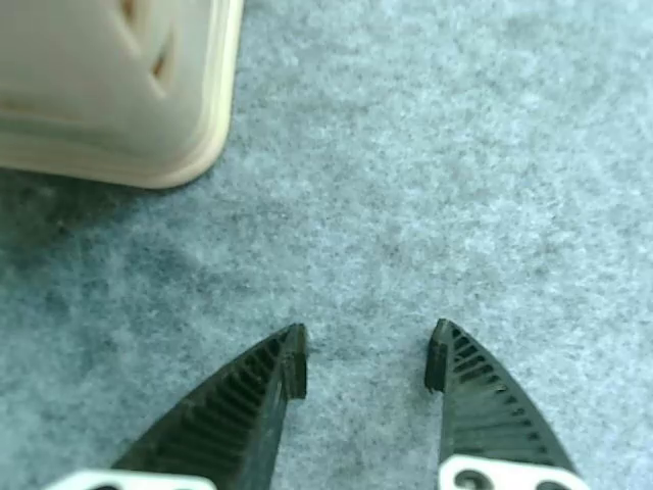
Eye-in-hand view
Of the point at x=303, y=454 and the point at x=502, y=411, the one farther from the camera is the point at x=303, y=454.
Looking through the camera, the point at x=548, y=401 is about 5.6 in away.
From the lens, the point at x=440, y=190 is about 5.7 in away.
The range from the camera to the point at x=218, y=308 is 5.5 in.
As far as I can tell, the point at x=618, y=119 is 5.8 in from the camera.
